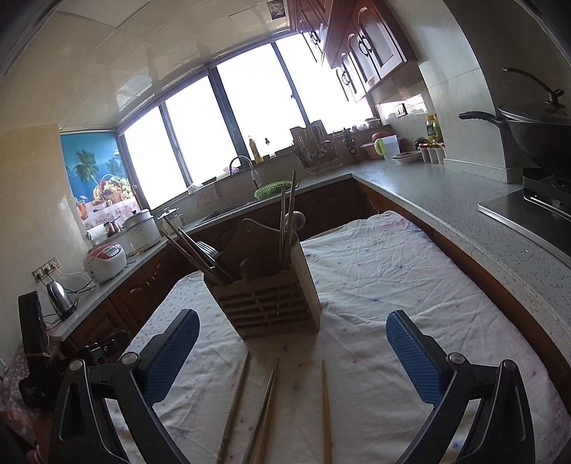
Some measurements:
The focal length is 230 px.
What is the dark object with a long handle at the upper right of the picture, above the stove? It is a black wok-like pan with a lid.
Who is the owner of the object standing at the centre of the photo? The photo does not show who owns it, so this cannot be determined.
please estimate depth for the spot at pixel [172, 344]
Tell me briefly. Estimated at 76 millimeters.
From the camera, how far is the spot at pixel [257, 272]? Tell me briefly. Somewhere near 331 millimeters.
From the camera, how far is the wooden holder near [268, 305]? Answer in a sentence. I'd estimate 320 millimeters.
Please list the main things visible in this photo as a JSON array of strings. ["wooden utensil holder", "long wooden utensils", "white marbled surface", "kitchen counter", "windows", "wooden cabinets", "black pan with a lid", "stove", "faucet", "rice cooker", "electric kettle", "wall picture", "gripper fingers"]
